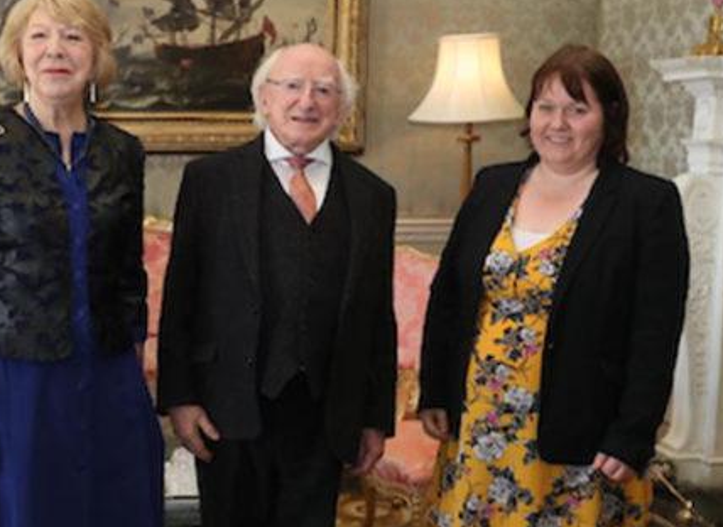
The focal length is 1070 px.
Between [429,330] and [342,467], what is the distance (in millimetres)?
332

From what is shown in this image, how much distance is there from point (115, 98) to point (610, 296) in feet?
10.2

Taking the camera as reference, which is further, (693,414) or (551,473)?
(693,414)

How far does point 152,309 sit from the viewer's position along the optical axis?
4331 mm

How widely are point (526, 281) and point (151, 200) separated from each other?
3020 mm

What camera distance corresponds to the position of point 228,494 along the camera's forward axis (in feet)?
6.78

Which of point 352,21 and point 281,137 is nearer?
point 281,137

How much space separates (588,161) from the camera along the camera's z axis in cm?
207

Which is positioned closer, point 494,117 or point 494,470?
point 494,470

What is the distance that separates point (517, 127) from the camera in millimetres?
5140

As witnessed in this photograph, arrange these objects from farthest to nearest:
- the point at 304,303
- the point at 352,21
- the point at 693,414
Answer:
the point at 352,21
the point at 693,414
the point at 304,303

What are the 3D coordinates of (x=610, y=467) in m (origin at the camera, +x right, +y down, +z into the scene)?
(0.46, 0.38, 2.00)

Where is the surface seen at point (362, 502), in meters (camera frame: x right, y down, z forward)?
(0.00, 0.86, 3.84)

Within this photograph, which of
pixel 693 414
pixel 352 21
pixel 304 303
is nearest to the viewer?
pixel 304 303

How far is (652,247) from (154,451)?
1006 millimetres

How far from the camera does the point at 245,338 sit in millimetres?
1966

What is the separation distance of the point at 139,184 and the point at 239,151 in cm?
20

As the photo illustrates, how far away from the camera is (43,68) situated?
1.83 meters

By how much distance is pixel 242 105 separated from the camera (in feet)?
15.6

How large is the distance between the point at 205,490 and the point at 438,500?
487 mm

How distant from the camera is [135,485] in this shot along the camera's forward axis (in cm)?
198

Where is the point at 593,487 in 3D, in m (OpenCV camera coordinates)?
(0.44, 0.43, 2.06)

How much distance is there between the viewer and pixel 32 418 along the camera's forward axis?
1.85 metres
